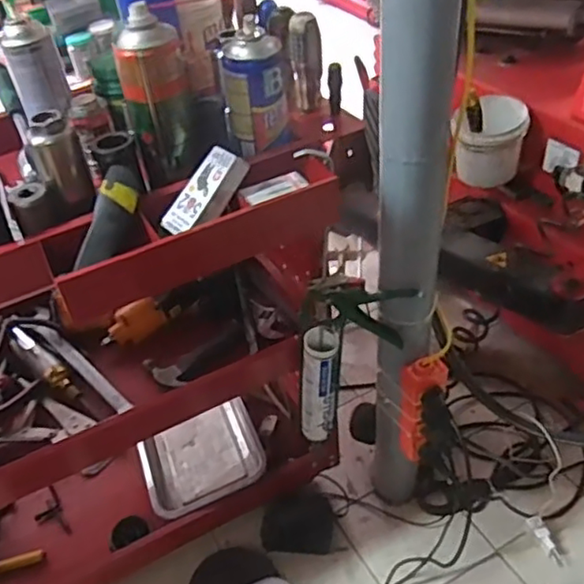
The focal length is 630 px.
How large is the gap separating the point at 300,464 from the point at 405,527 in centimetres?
22.1

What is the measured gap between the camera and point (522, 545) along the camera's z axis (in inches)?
42.75

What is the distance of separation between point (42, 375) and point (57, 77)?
43.1cm

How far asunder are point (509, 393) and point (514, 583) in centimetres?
40.7

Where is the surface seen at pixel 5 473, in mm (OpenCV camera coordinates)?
(-542, 345, 1158)

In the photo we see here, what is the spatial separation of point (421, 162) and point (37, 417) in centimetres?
64.1

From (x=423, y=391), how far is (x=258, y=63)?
0.503 m

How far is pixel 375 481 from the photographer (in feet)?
3.867

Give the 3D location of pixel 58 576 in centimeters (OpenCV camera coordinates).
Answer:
(-40.5, 49.2, 105.4)

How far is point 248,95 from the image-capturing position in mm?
683

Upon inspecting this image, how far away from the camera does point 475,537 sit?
1.093m

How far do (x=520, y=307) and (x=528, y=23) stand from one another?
561 mm

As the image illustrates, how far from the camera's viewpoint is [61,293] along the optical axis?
39.26 inches

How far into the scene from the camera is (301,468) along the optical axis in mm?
1146

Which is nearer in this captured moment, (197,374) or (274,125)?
(274,125)

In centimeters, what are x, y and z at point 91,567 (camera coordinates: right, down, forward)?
(-34.8, 47.8, 106.3)

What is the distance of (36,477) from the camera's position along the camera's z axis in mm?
1182

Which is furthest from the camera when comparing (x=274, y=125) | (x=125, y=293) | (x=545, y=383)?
(x=545, y=383)

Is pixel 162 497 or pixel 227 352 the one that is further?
pixel 162 497

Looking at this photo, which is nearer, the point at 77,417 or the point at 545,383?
the point at 77,417

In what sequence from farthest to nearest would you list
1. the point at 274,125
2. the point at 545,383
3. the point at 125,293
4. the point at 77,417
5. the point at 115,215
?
the point at 545,383 > the point at 125,293 > the point at 77,417 > the point at 274,125 > the point at 115,215

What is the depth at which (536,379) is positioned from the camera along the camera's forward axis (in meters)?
1.350

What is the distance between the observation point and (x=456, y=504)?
111.5 cm
